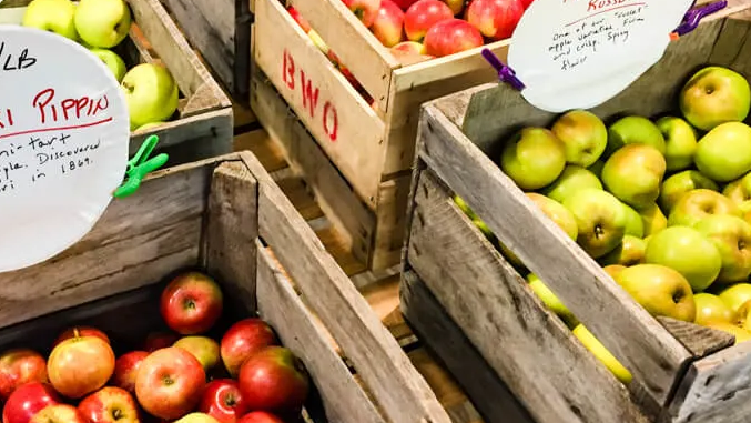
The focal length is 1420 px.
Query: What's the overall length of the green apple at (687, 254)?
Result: 0.07 meters
